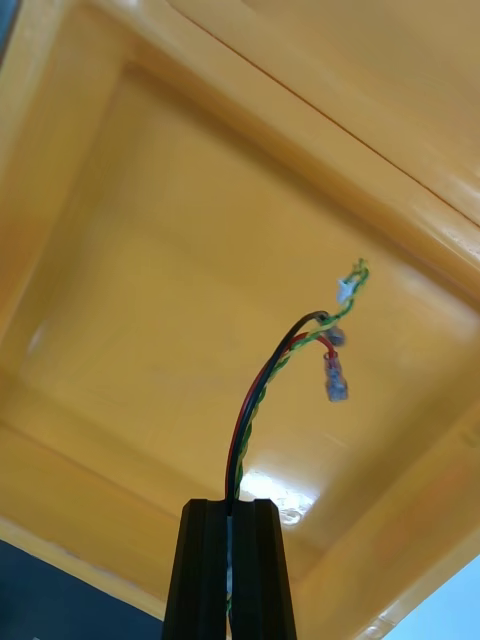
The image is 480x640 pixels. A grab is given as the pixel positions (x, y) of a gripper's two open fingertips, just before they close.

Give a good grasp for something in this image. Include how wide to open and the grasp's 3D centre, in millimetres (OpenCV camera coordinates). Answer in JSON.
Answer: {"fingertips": [[242, 363], [279, 402]], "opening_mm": 34, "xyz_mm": [18, 38, 236]}

